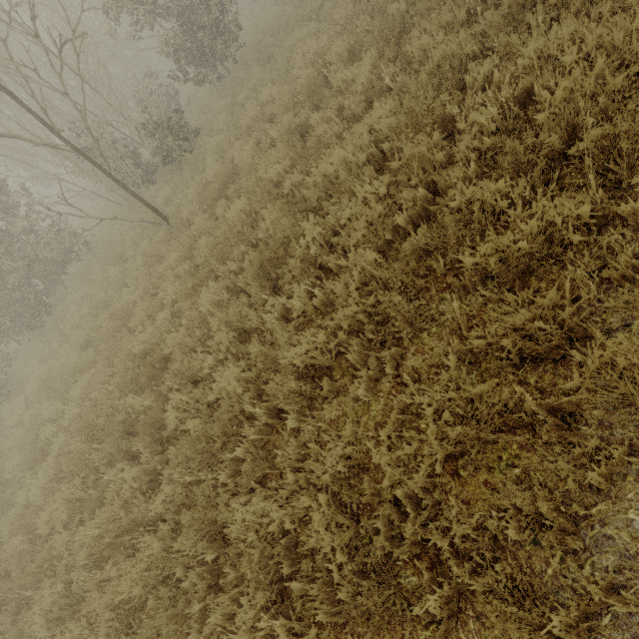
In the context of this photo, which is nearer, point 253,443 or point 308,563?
point 308,563

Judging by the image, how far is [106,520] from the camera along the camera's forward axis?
14.5 feet

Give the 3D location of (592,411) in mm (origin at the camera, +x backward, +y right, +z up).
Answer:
(-2119, 1811, -613)

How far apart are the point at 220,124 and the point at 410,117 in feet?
29.3

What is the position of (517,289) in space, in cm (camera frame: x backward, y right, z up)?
(-282, 175, 27)

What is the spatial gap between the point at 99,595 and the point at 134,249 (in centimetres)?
1010

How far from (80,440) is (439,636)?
6.52m

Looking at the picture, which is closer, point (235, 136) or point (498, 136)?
point (498, 136)

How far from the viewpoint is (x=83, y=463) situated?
5852 millimetres

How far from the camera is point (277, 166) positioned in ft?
19.9

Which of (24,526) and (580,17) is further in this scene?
(24,526)

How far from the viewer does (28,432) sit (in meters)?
7.54

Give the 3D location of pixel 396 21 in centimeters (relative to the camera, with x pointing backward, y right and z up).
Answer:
(-625, 151, 583)

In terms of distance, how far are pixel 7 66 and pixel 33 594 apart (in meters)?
13.7

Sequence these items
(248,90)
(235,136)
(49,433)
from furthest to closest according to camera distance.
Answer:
(248,90), (235,136), (49,433)

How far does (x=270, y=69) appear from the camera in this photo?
34.1 ft

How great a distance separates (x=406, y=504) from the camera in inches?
100

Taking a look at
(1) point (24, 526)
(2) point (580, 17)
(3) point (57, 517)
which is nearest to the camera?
(2) point (580, 17)

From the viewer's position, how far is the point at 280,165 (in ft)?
21.2

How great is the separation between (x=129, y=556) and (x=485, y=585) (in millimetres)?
4517

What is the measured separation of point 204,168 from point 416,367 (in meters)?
9.96

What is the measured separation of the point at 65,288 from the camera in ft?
47.7

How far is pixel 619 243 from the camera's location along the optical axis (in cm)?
256
